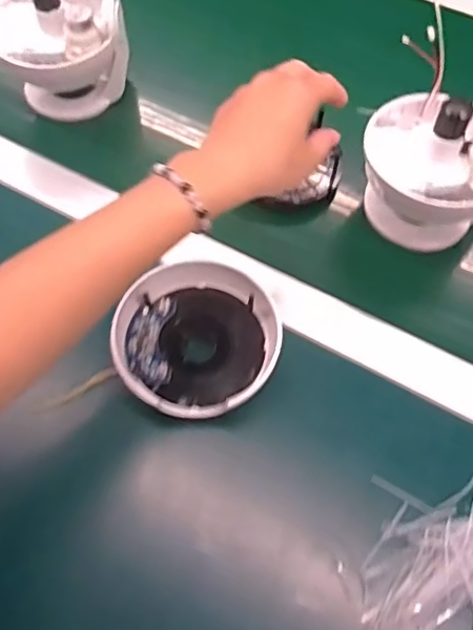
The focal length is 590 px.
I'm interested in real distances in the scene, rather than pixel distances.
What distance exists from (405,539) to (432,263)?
0.27 m

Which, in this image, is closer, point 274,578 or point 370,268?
point 274,578

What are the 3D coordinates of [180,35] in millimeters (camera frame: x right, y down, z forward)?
(-81, -407, 848)

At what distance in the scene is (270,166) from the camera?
0.35 meters

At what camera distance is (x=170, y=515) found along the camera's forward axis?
15.68 inches

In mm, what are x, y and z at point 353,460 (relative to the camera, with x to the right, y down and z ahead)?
(81, 100, 410)

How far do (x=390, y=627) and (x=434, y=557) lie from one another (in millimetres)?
51

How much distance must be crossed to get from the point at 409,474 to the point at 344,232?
250mm

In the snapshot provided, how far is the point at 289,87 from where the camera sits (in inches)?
13.77

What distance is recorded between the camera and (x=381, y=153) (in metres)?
0.45

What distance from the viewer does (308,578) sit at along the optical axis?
38.3 centimetres

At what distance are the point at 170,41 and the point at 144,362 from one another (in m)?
0.61

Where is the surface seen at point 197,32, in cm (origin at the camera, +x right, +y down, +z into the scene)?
(-5.7, -41.0, 84.5)

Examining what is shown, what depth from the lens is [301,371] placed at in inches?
16.99

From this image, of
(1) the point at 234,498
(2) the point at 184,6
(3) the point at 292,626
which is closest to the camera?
(3) the point at 292,626

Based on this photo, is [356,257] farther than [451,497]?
Yes

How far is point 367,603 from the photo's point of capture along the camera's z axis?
14.78 inches

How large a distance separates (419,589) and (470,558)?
3.9 cm

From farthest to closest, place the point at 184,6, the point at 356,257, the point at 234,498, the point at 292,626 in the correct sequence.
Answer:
the point at 184,6 > the point at 356,257 > the point at 234,498 > the point at 292,626

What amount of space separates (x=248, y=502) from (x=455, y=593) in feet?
0.46

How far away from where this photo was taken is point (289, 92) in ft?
1.15

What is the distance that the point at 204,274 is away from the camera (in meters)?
0.44

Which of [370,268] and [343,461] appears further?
[370,268]
